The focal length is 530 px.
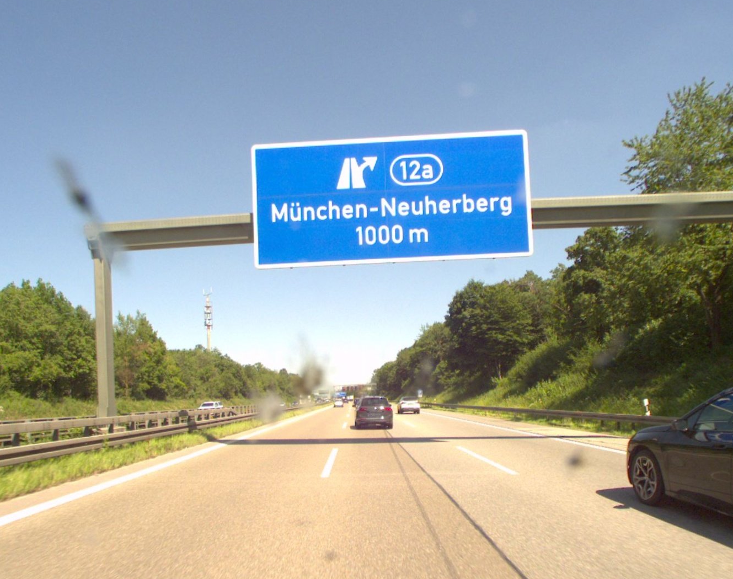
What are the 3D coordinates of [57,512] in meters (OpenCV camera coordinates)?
(-4.26, 2.98, 6.69)

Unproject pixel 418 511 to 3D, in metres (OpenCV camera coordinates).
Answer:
(0.69, 2.91, 6.76)

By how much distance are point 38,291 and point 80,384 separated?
489 inches

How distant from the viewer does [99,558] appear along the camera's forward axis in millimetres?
4652

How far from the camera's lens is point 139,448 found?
13.4 metres

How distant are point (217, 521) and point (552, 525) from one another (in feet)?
13.3

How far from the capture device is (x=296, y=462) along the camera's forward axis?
12332 mm

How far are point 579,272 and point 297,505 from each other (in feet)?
135

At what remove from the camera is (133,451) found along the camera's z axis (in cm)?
1276

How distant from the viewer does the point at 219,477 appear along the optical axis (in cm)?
983

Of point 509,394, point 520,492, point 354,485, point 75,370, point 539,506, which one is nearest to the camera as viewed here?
point 539,506

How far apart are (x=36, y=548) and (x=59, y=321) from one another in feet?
216

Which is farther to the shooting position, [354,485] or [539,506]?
[354,485]

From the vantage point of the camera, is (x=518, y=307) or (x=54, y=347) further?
(x=518, y=307)

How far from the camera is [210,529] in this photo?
229 inches

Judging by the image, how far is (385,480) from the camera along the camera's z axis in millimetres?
9497

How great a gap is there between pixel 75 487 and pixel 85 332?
64.1m

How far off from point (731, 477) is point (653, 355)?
2943 cm

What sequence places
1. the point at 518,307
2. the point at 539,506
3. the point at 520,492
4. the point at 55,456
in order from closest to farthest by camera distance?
the point at 539,506
the point at 520,492
the point at 55,456
the point at 518,307

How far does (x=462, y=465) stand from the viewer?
11.4 m

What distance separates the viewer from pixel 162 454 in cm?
1429

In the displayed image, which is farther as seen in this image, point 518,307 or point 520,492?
point 518,307

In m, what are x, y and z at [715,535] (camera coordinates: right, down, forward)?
(3.71, 2.59, 5.54)
